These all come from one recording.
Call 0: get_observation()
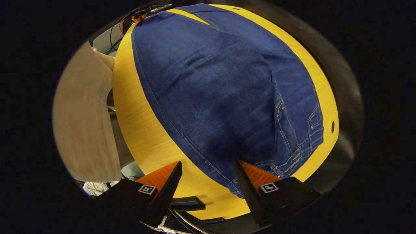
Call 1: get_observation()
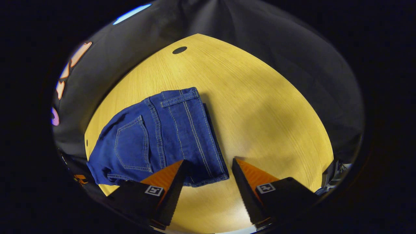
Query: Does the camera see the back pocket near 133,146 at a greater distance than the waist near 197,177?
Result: Yes
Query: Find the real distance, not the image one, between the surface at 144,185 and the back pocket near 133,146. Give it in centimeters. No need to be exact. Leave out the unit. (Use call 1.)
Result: 15
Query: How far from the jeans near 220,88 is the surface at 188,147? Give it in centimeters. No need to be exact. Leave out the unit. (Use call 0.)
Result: 10
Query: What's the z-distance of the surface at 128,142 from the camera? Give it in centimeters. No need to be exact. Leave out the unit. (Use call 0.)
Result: 13
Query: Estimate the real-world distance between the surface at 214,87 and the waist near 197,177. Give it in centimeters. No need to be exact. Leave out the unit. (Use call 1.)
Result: 18
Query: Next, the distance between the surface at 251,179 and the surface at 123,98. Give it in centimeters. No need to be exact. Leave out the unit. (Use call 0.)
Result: 23
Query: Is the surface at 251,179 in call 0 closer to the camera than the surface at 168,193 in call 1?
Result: No
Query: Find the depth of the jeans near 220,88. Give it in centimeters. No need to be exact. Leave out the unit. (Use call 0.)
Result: 14
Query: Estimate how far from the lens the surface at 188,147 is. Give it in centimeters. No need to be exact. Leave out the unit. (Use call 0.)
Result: 14
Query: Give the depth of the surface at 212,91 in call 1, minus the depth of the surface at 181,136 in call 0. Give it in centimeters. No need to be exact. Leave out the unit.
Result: 5
